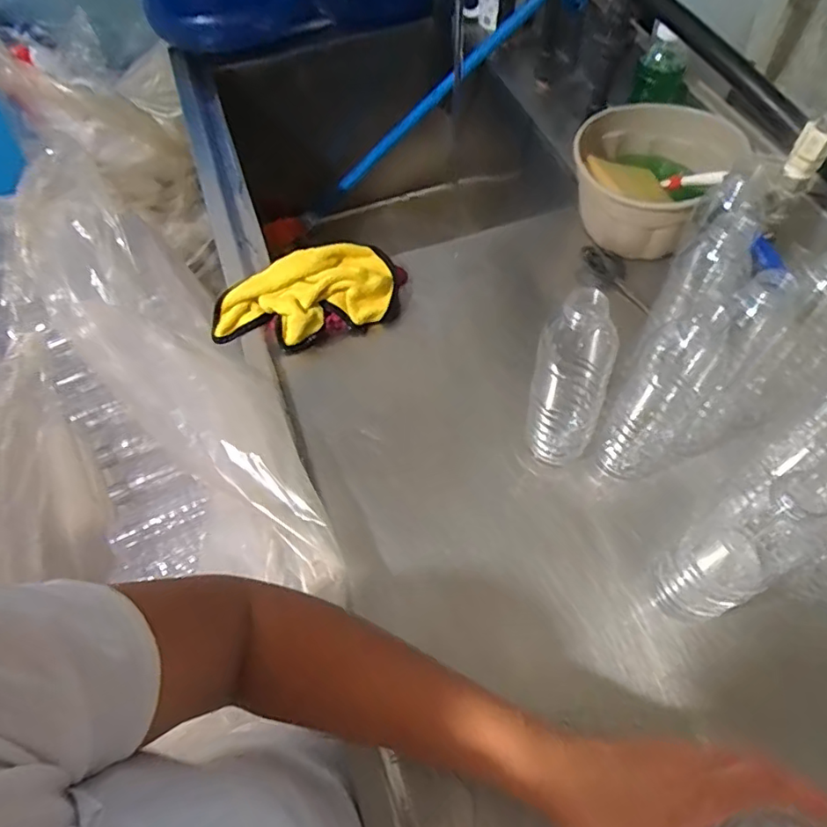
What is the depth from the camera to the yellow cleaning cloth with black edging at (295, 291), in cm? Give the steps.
Opposite edges: (211, 328), (400, 270)
Real size across the view ≈ 22.7 cm
Apparent size = sqrt((400 - 211)^2 + (328 - 270)^2) = 198 px
Focal length ≈ 570 px
Depth = focal length * real size / apparent size = 570 * 22.7 / 198 = 65.3 cm
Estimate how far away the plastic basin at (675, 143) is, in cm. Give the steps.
Opposite edges: (572, 153), (752, 153)
Real size across the view ≈ 20.9 cm
Apparent size = 752 - 572 = 180 px
Depth = focal length * real size / apparent size = 570 * 20.9 / 180 = 66.2 cm
